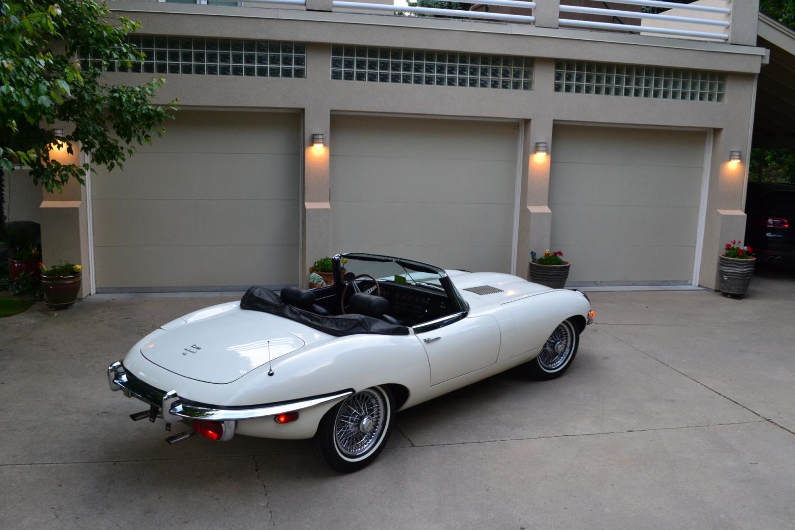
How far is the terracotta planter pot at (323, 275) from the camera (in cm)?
844.5
